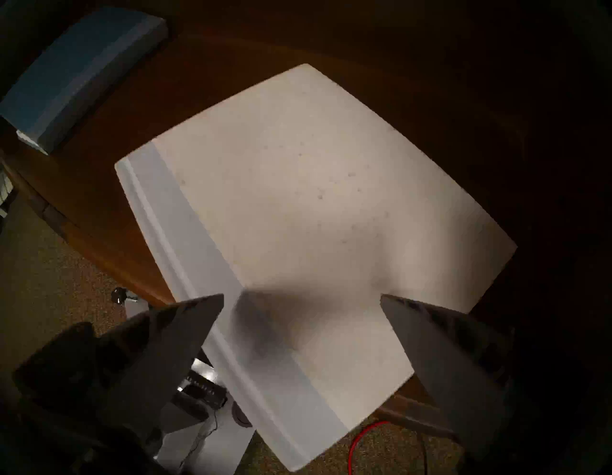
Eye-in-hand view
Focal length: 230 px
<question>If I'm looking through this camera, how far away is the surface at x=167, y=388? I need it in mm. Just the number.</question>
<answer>68</answer>
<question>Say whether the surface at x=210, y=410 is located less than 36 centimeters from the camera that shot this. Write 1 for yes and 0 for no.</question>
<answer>0</answer>
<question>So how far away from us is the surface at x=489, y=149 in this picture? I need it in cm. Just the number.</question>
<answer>19.2</answer>
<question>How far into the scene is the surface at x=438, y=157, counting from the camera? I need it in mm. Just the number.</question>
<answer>188</answer>
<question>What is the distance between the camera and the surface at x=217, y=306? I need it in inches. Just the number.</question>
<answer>4.1</answer>
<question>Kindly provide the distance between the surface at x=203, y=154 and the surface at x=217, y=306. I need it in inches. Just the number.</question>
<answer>4.6</answer>
